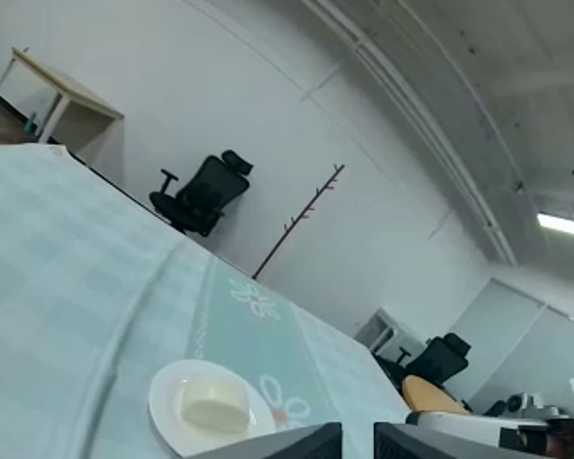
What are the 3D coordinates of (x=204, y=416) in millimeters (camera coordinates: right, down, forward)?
(-88, 168, 203)

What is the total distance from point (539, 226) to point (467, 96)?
1.91 meters

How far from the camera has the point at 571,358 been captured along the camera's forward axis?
4.639 ft

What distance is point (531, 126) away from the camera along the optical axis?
6.919ft

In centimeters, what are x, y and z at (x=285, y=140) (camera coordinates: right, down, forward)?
(-3.6, -92.6, 275.2)

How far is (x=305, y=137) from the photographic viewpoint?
9.095ft

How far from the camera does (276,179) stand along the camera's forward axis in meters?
2.79

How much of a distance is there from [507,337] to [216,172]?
388.8cm

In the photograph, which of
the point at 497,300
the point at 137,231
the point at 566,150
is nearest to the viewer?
the point at 137,231

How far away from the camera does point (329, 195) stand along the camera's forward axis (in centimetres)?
287.8

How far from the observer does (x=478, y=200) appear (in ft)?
8.53

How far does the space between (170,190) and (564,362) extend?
181.05 inches

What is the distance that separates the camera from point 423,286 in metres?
3.13

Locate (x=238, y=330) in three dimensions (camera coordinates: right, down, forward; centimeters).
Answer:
(-8.9, 16.7, 42.0)

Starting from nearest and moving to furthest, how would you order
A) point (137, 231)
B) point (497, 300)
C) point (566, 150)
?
point (137, 231), point (566, 150), point (497, 300)

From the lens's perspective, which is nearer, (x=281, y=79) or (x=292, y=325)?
(x=292, y=325)

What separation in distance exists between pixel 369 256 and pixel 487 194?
1.82 m

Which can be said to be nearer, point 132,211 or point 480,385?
point 132,211

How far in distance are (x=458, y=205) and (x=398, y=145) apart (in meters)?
1.24

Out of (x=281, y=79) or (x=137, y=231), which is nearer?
(x=137, y=231)

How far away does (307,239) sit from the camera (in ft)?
9.52

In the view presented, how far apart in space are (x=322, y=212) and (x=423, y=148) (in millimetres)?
1533

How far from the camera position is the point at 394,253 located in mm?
3040
